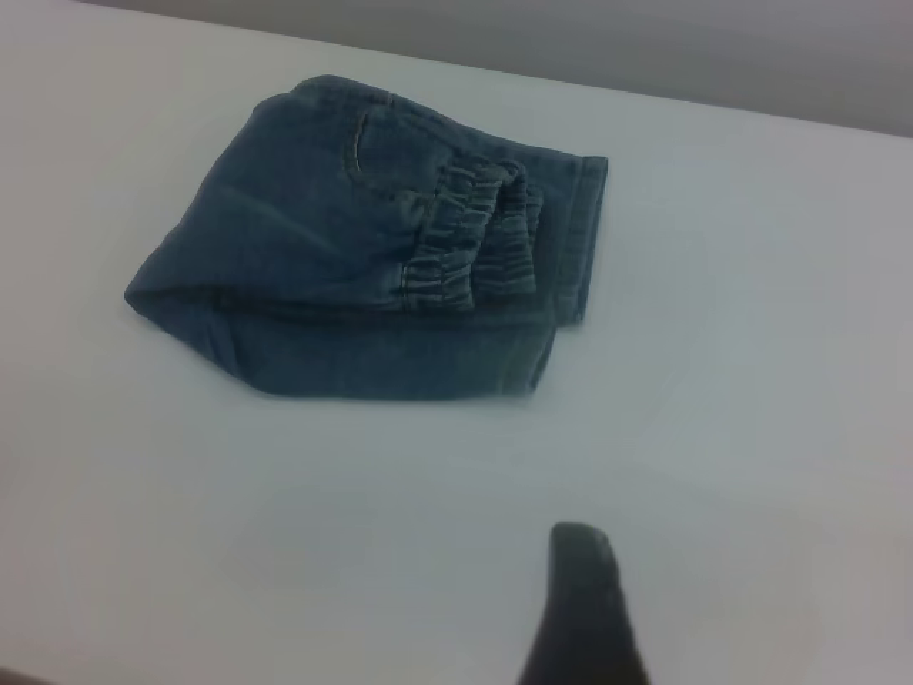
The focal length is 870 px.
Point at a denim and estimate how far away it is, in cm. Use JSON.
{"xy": [375, 249], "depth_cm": 56.4}
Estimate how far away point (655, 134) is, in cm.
70.9
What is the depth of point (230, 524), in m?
0.486
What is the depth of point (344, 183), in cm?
59.2
